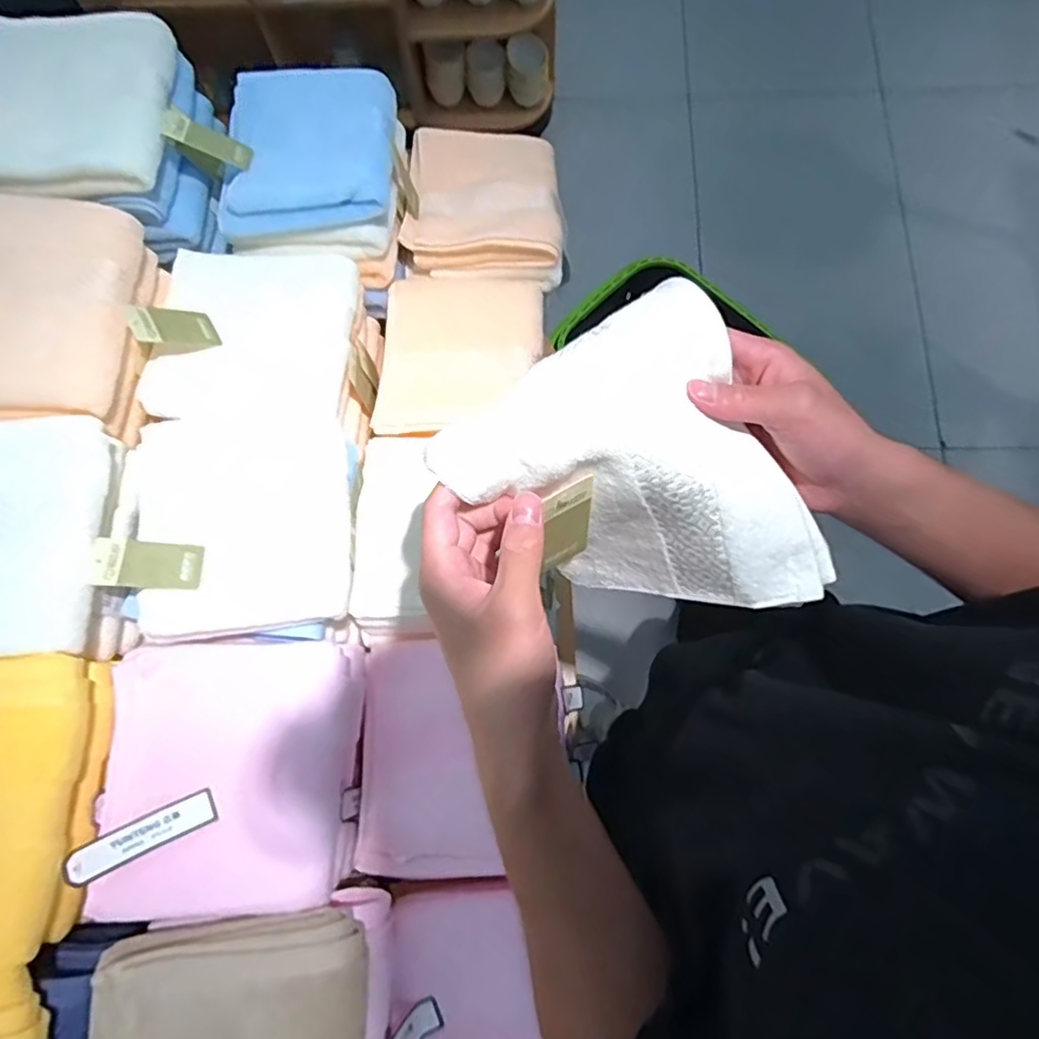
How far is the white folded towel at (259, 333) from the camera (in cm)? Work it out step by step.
Opposite edges: (145, 366), (348, 366)
Actual size ≈ 20.1 cm
Apparent size = 348 - 145 = 203 px
Focal length ≈ 620 px
Depth = focal length · actual size / apparent size = 620 · 20.1 / 203 = 61.4 cm
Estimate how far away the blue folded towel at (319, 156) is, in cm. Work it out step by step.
Opposite edges: (223, 187), (392, 187)
Actual size ≈ 17.0 cm
Apparent size = 392 - 223 = 169 px
Depth = focal length · actual size / apparent size = 620 · 17.0 / 169 = 62.4 cm
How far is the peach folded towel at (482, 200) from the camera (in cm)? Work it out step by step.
Opposite edges: (400, 230), (565, 230)
Actual size ≈ 18.7 cm
Apparent size = 565 - 400 = 165 px
Depth = focal length · actual size / apparent size = 620 · 18.7 / 165 = 70.3 cm
